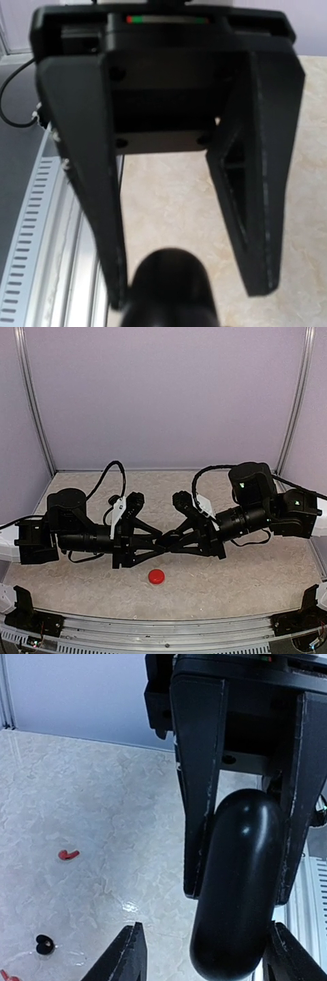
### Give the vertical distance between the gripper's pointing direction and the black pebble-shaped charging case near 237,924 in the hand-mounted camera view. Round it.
2 centimetres up

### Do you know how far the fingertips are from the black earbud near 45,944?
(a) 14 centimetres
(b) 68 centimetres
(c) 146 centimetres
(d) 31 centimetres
d

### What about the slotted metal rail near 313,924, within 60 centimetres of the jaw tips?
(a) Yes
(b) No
a

